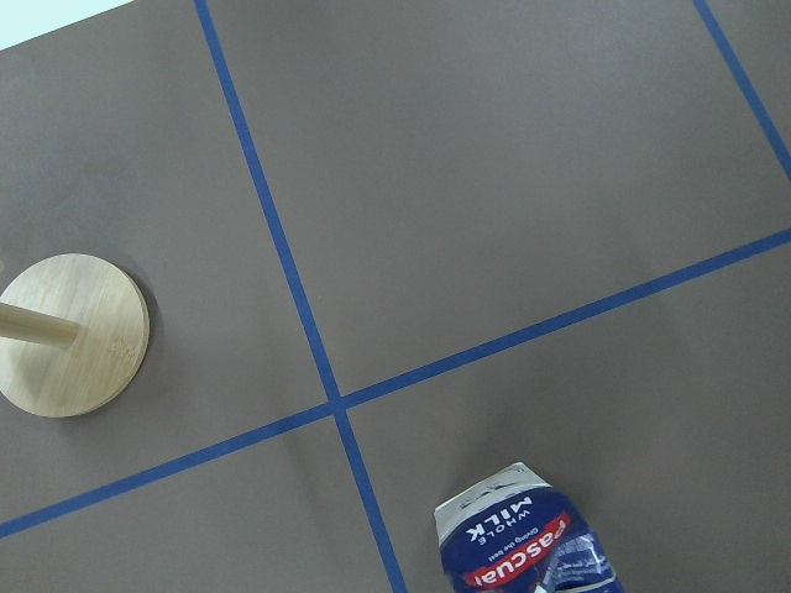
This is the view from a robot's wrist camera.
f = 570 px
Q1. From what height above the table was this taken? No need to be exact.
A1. about 44 cm

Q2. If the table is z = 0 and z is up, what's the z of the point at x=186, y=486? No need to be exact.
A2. about 0 cm

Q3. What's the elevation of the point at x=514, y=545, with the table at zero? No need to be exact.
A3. about 16 cm

